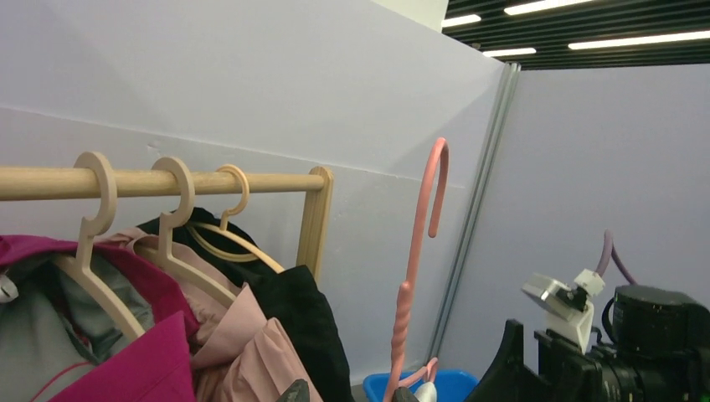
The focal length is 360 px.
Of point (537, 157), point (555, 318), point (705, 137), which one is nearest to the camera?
point (555, 318)

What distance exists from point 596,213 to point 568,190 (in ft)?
0.249

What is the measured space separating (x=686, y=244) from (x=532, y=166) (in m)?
0.321

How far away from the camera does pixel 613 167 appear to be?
717mm

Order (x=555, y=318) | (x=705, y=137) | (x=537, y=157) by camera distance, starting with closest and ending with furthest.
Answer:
(x=555, y=318) → (x=705, y=137) → (x=537, y=157)

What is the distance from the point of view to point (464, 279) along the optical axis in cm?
98.3

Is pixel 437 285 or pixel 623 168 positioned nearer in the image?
pixel 623 168

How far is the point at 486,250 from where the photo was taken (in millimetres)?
936

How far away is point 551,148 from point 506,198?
0.154 m

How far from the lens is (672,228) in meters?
0.636

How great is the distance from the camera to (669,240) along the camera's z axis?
63.9 cm

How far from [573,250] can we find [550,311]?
1.676 ft

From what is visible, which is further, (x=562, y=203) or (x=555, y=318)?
(x=562, y=203)

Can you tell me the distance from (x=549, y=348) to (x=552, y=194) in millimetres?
564

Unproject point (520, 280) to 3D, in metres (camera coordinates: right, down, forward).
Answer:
(0.395, 0.183, 0.859)

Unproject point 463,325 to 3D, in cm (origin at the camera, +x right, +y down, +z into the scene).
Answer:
(29.2, 32.8, 97.0)

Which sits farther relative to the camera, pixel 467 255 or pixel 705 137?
pixel 467 255

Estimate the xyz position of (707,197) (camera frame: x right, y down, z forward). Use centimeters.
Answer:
(59.3, -1.0, 60.1)

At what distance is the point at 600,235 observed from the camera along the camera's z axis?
730 mm

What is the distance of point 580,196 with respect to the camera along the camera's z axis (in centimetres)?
76.4

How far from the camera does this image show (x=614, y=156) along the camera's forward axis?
2.349 feet

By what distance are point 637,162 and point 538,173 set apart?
0.191 meters

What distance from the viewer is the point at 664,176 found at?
2.130 ft
